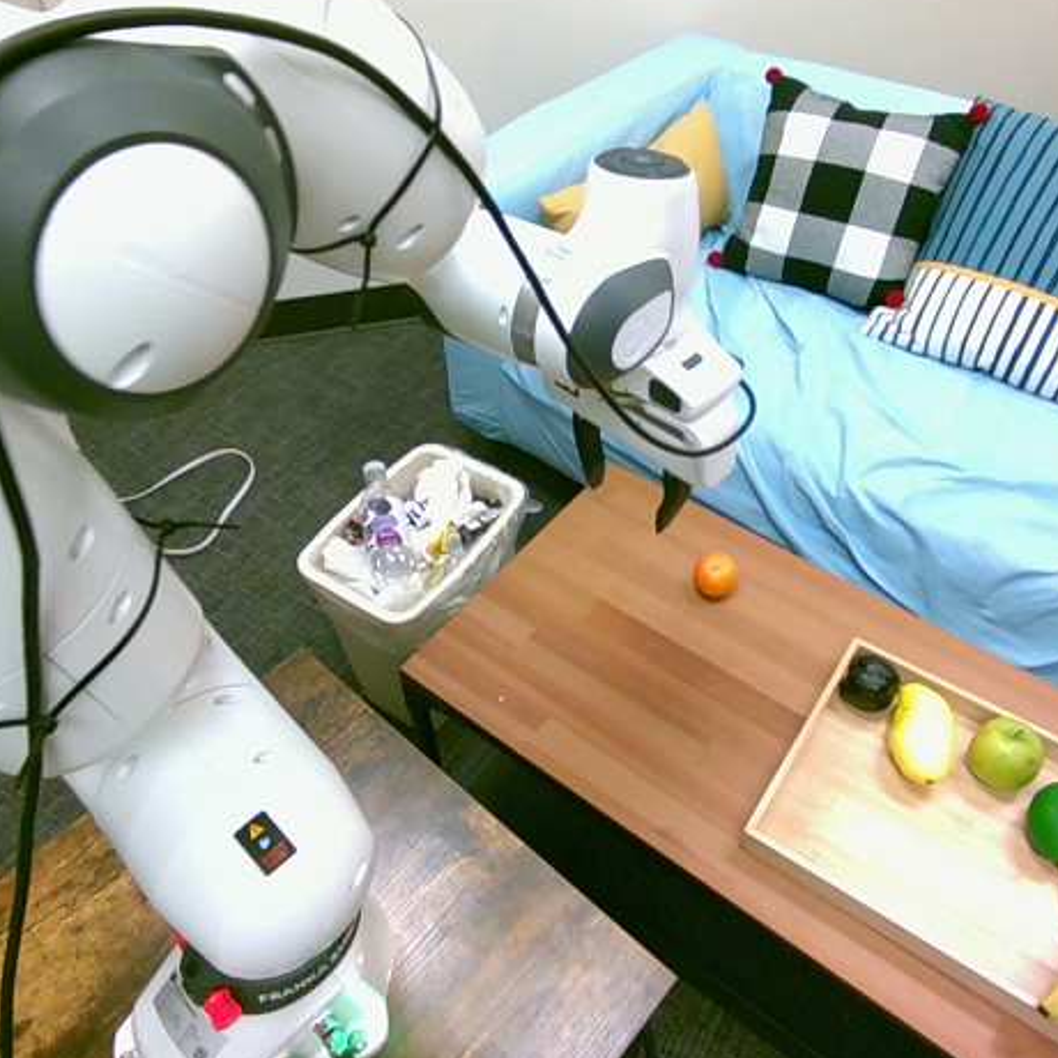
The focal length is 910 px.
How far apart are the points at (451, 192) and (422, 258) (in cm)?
4.3
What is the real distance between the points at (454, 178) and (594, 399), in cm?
43.0
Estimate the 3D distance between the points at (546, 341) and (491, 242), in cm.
8.4
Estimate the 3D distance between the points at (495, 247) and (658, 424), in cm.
21.9
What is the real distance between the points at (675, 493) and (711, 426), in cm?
11.2
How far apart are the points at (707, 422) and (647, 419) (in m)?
0.069
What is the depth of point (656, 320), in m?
0.649
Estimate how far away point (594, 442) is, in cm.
88.3
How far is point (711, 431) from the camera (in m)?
0.736
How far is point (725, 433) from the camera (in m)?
0.749
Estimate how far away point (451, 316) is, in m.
0.675
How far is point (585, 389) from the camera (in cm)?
83.4
